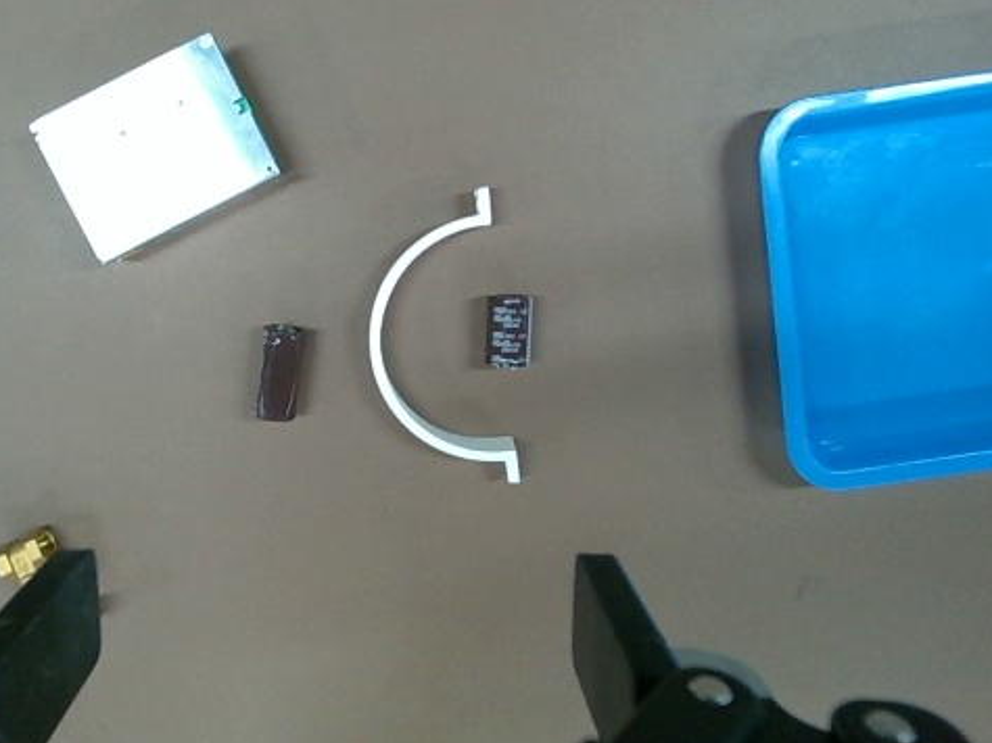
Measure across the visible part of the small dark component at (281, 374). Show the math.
Actual size ~ 6.6 cm
Edge pixels: (277, 421), (286, 323)
Size in pixels = sqrt((286 - 277)**2 + (421 - 323)**2) = 98 px
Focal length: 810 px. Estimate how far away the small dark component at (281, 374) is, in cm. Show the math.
Distance from the camera = focal length * actual size / size in pixels = 810 * 6.6 / 98 = 54.6 cm
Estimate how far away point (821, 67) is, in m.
0.547
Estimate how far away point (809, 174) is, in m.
0.551
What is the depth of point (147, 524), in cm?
57.3
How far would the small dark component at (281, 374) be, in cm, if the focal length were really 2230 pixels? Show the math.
Distance from the camera = focal length * actual size / size in pixels = 2230 * 6.6 / 98 = 150.2 cm
